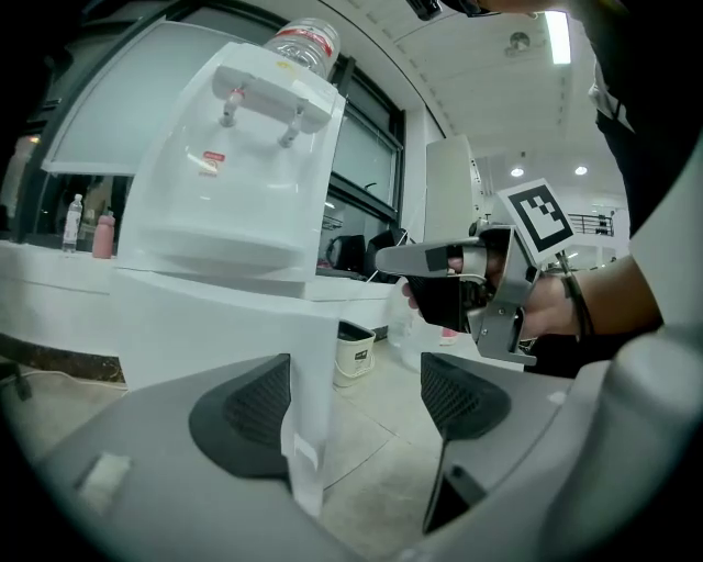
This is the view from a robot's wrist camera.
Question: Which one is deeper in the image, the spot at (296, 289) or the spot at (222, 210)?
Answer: spot at (296, 289)

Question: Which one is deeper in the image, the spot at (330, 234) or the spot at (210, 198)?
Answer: spot at (330, 234)

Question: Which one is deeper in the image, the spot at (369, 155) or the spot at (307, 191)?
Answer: spot at (369, 155)

